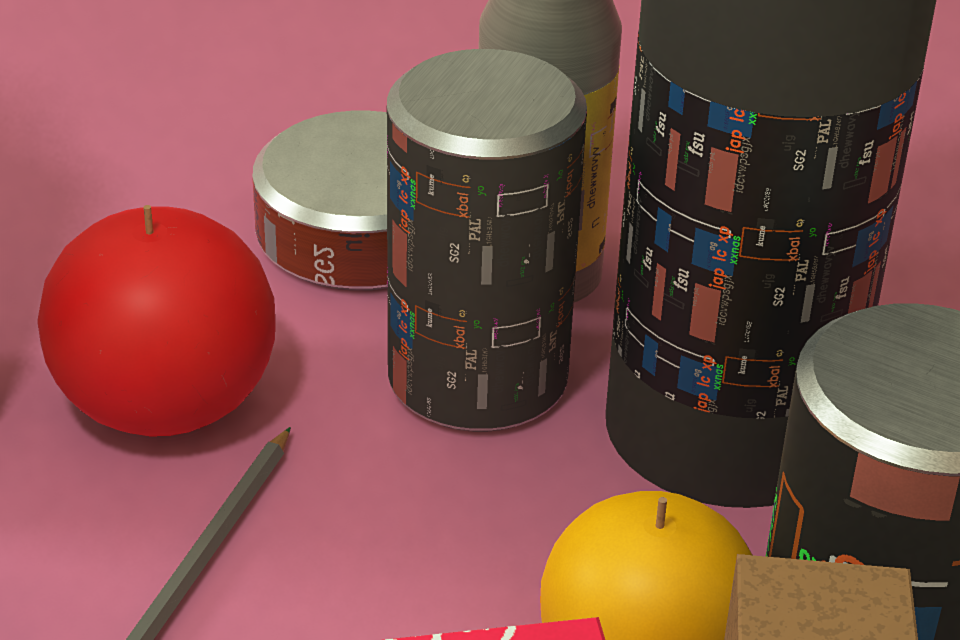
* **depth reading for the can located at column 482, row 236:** 24.4 inches
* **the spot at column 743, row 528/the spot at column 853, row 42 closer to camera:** the spot at column 853, row 42
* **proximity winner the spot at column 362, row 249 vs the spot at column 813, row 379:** the spot at column 813, row 379
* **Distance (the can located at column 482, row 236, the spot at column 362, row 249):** 4.5 inches
